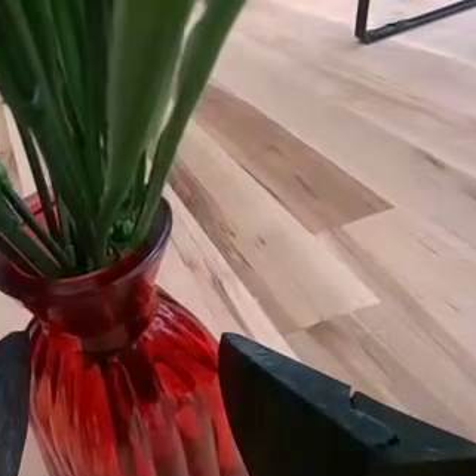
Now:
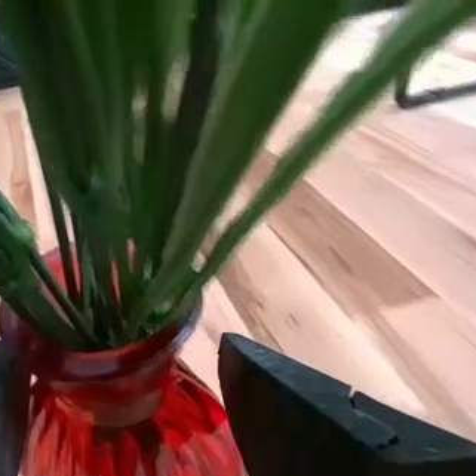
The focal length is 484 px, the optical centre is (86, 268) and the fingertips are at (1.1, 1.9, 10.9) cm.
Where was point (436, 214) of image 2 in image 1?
[393, 136]
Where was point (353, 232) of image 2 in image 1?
[316, 160]
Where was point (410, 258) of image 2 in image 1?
[368, 178]
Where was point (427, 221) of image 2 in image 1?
[385, 143]
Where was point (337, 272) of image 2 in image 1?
[301, 196]
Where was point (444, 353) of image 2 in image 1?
[399, 255]
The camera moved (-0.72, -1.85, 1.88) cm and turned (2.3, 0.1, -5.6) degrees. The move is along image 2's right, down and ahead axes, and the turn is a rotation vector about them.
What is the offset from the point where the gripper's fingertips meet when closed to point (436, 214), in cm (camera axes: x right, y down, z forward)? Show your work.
Match in image 1: (393, 136)
Lens distortion: small
With the camera's turn undone = (393, 136) rotated by (-2.3, -0.1, 5.6) degrees = (399, 187)
Parallax in x = 399 − 436 = -37 px
Pixels from centre = 399 − 86 = 313 px
Depth = (focal length × move right − pixels from centre × move ahead) ÷ parallax = (484 × (-0.72) − 313 × 1.88) ÷ (-37) = (-348.48 − 588.44) ÷ (-37) = -936.92 ÷ (-37) = 25.3 cm
Right of the camera ≈ 18.6 cm
Down from the camera ≈ -2.9 cm
Offset = (right, down, depth) − fingertips = (18.6, -2.9, 25.3) − (1.1, 1.9, 10.9) = (17.5, -4.8, 14.4) cm
Would the fingertips close on that exact spot? no
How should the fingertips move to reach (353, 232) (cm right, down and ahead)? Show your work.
Match in image 1: (316, 160)
Lens distortion: small
With the camera's turn undone = (316, 160) rotated by (-2.3, -0.1, 5.6) degrees = (322, 203)
Parallax in x = 322 − 353 = -31 px
Pixels from centre = 322 − 86 = 236 px
Depth = (focal length × move right − pixels from centre × move ahead) ÷ parallax = (484 × (-0.72) − 236 × 1.88) ÷ (-31) = (-348.48 − 443.68) ÷ (-31) = -792.16 ÷ (-31) = 25.6 cm
Right of the camera = (x − centre x) × depth ÷ focal length = (353 − 86) × 25.6 ÷ 484 = 14.1 cm
Down from the camera = (y − centre y) × depth ÷ focal length = (232 − 268) × 25.6 ÷ 484 = -1.9 cm
Offset = (right, down, depth) − fingertips = (14.1, -1.9, 25.6) − (1.1, 1.9, 10.9) = (13.0, -3.8, 14.7) cm
Would the fingertips close on that exact spot? no
